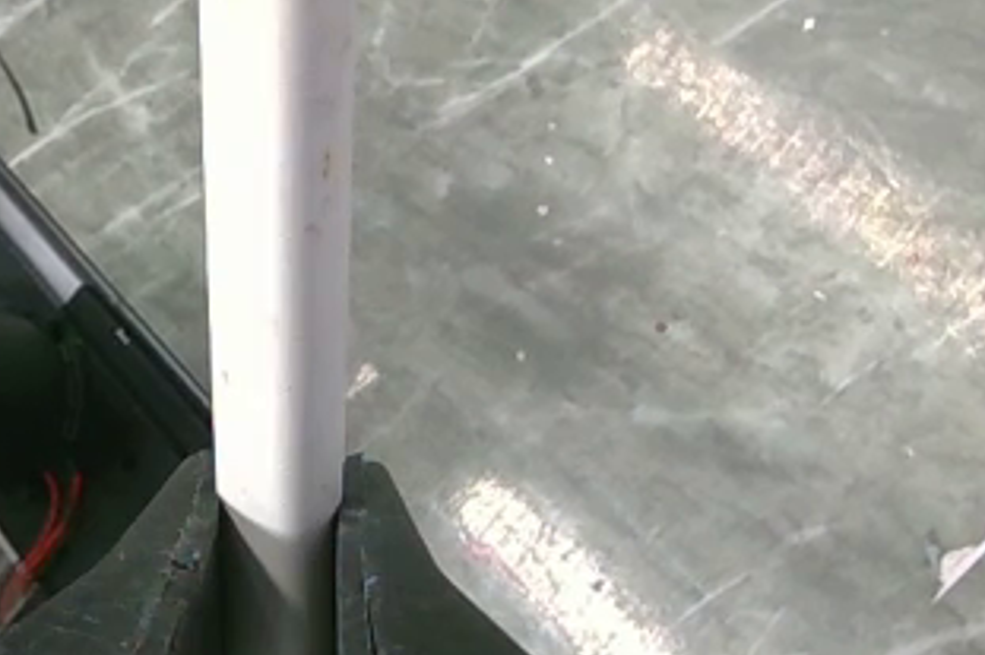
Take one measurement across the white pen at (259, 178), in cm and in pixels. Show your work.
Real size ≈ 1.2 cm
Endpoints: (204, 178), (349, 178)
Apparent size = 349 - 204 = 145 px
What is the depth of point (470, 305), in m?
0.38
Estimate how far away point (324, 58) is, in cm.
9.6
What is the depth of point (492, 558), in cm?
36.3
